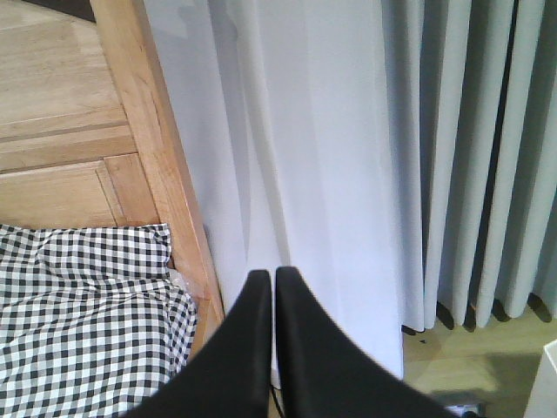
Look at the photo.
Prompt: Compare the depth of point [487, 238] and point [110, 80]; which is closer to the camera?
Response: Point [110, 80].

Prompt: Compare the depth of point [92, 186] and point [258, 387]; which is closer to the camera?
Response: Point [258, 387].

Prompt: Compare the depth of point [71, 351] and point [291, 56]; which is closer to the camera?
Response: Point [71, 351].

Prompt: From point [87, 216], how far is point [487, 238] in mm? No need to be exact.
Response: 916 mm.

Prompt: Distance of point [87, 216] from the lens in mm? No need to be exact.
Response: 824 mm.

